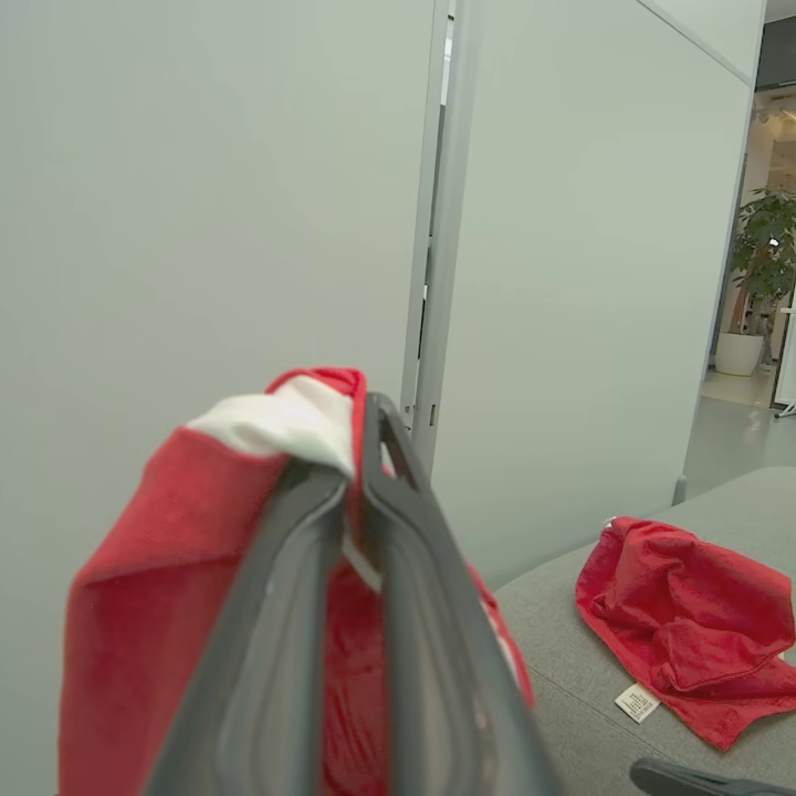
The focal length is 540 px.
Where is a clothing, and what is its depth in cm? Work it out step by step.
Position in the image: (685, 606)
Endpoints: (645, 686), (754, 561)
Size in pixels = √((754 − 645)² + (686 − 561)²) = 166 px
Physical size ≈ 14.4 cm
Distance from the camera = focal length × physical size ÷ size in pixels = 540 × 14.4 ÷ 166 = 46.8 cm
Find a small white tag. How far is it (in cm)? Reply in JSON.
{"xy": [637, 700], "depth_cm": 45.4}
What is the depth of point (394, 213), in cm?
72.9
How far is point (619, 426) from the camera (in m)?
1.19
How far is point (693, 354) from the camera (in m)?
1.34
